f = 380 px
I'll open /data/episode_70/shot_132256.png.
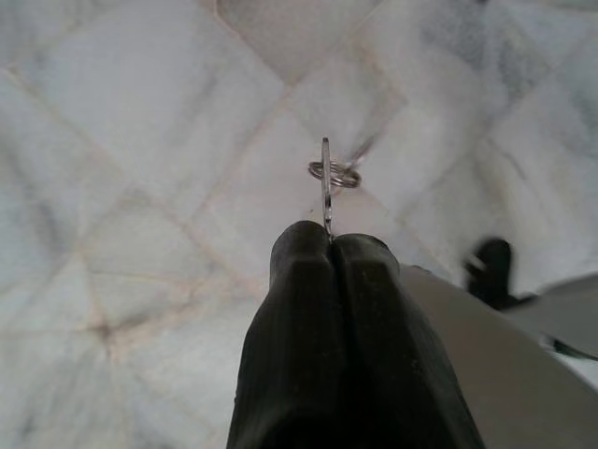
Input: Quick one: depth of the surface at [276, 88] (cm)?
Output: The camera is 62.8 cm from the surface at [276, 88].
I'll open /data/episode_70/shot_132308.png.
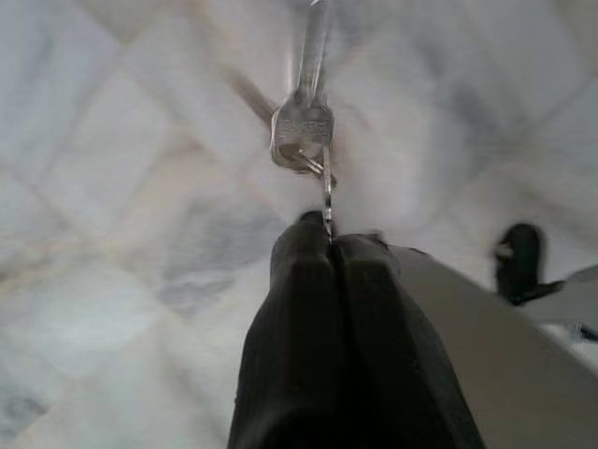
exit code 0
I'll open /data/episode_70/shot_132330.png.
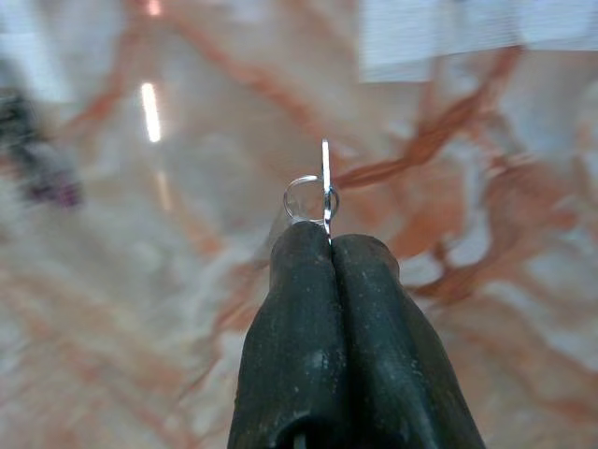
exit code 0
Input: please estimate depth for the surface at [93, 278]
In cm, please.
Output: Estimated at 34.8 cm.
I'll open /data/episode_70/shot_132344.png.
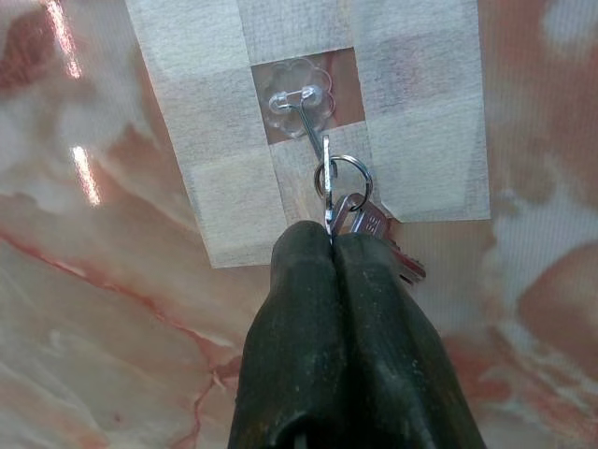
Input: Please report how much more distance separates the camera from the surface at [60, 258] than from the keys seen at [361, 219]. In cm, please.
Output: By about 3.6 cm.
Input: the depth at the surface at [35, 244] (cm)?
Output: Approximately 16.2 cm.
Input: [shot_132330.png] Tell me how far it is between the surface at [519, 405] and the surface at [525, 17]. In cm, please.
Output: I'd say 24.9 cm.
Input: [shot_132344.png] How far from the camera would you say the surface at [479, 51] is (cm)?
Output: That's 10.4 cm.
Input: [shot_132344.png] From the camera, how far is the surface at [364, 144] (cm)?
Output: The camera is 11.9 cm from the surface at [364, 144].
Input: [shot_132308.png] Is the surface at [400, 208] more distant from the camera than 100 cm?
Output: no
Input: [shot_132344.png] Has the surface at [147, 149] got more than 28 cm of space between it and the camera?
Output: no
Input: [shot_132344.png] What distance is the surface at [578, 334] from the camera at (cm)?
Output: It's about 14.0 cm away.
